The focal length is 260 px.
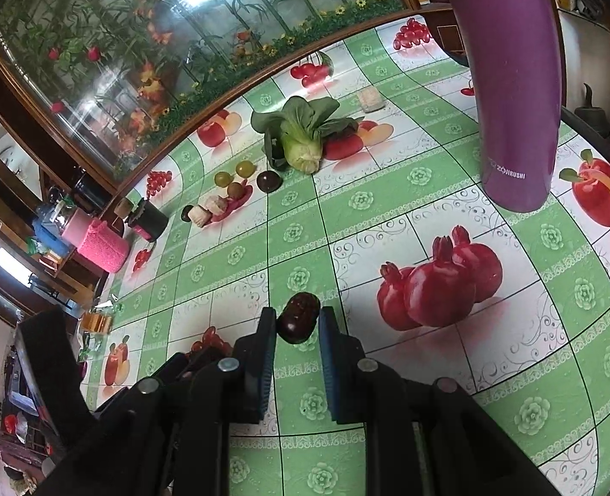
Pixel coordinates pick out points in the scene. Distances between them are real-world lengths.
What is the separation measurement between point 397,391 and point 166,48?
131.5 centimetres

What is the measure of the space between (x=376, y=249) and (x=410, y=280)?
0.123 ft

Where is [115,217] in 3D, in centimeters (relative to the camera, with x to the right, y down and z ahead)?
(-107.2, -17.7, 120.4)

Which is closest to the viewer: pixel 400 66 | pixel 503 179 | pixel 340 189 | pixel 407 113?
pixel 503 179

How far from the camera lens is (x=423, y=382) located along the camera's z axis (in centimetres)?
12.4

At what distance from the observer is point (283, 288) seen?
0.210 m

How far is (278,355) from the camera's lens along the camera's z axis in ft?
0.579

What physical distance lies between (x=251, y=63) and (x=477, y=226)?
115.6 centimetres

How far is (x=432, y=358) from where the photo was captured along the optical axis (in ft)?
0.424

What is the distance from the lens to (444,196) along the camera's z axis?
186 mm

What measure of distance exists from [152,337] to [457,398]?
0.306 metres

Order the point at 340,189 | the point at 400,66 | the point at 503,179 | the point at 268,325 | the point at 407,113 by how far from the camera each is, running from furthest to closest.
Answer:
the point at 400,66, the point at 407,113, the point at 340,189, the point at 503,179, the point at 268,325

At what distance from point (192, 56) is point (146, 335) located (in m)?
1.160

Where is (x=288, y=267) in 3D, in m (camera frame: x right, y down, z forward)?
(-0.014, 0.016, 0.221)

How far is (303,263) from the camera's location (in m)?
0.216

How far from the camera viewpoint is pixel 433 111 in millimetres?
249

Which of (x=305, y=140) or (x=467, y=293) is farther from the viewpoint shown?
(x=305, y=140)

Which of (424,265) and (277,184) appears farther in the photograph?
(277,184)

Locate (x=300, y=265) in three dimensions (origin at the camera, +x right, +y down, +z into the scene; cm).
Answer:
(-0.3, 1.5, 21.6)

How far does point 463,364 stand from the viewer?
0.385ft

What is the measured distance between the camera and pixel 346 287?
0.603 feet

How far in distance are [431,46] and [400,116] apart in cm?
20.7

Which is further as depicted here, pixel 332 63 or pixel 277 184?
pixel 332 63
